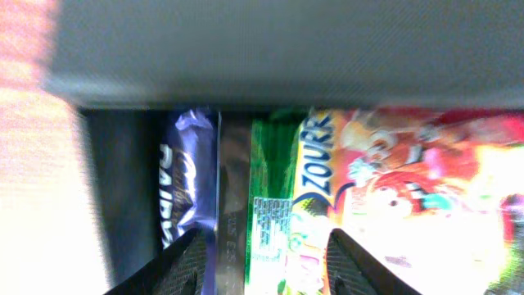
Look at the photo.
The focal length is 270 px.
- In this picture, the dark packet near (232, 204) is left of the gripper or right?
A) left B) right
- A
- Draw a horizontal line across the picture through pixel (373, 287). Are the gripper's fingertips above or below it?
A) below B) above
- B
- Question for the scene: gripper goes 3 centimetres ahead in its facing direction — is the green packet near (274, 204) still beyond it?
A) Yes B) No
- B
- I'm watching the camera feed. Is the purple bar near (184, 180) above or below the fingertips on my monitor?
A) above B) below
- A
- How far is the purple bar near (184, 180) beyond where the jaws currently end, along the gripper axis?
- 1.5 centimetres
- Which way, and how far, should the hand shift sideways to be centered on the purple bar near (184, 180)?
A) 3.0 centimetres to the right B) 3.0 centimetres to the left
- B
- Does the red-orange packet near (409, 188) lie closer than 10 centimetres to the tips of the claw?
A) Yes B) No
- A
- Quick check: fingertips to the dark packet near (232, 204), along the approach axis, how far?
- 1.1 centimetres
